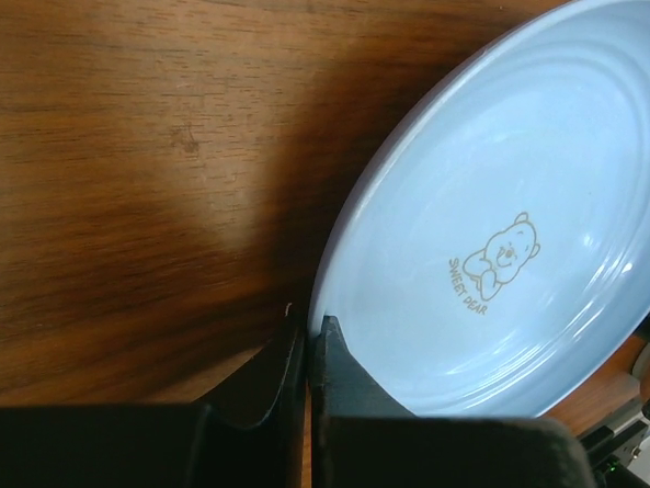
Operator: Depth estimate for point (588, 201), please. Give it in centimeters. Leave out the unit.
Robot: 18.6
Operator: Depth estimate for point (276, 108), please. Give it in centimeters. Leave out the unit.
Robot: 12.0
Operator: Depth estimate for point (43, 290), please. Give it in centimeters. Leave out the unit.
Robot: 10.7
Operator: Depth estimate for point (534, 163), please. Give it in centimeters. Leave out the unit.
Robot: 16.1
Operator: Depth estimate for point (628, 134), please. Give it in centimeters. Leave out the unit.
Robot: 17.0
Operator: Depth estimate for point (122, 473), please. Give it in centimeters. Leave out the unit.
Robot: 3.0
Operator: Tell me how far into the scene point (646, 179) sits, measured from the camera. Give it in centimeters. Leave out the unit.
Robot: 18.8
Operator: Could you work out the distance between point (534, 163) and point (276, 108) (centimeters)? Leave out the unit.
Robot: 10.2
